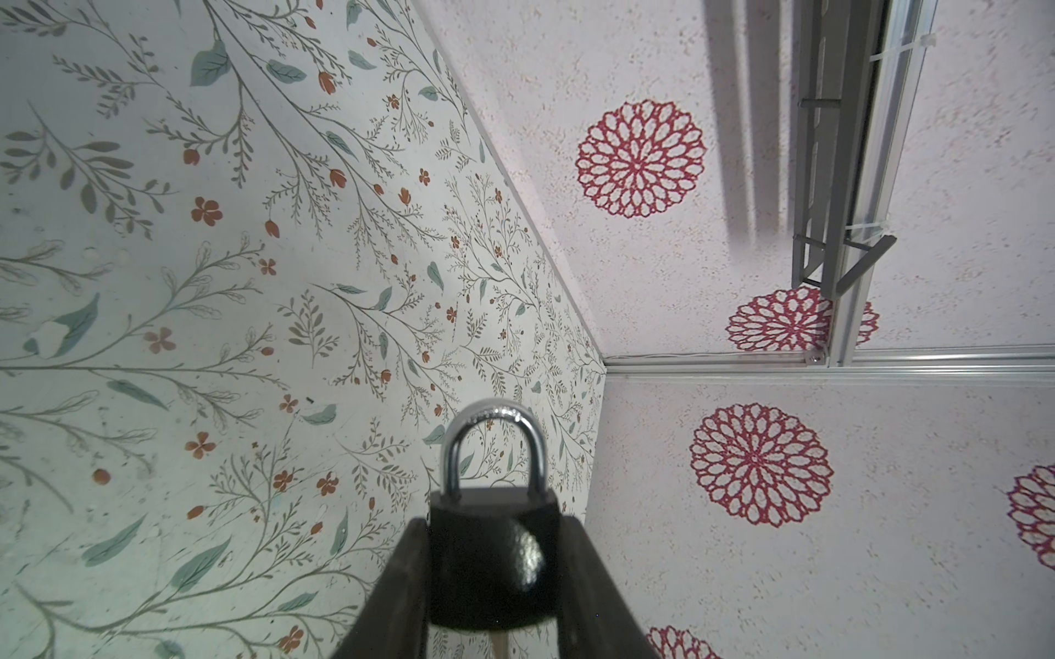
For my lab report, what is the width of the dark padlock? -> 3.1 cm
What is the direct line distance between the dark padlock @ column 492, row 527 and the silver shackle @ column 492, row 408? -> 2.5 cm
Looking at this photo, what's the depth of the dark padlock? -> 8.3 cm
